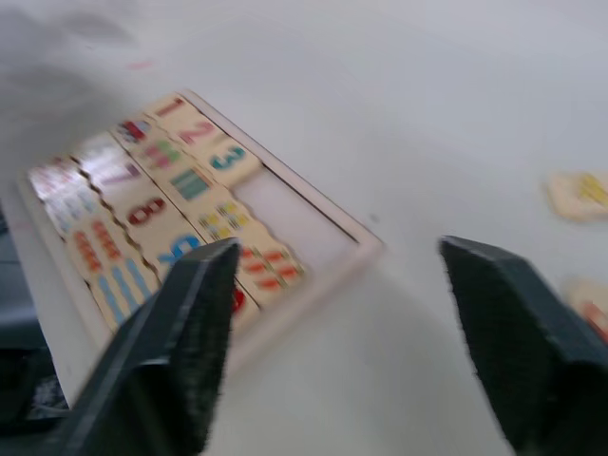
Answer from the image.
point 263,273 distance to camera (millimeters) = 175
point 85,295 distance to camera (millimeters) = 179
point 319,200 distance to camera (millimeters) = 202
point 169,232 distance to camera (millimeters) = 195
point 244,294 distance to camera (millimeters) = 169
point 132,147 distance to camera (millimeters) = 243
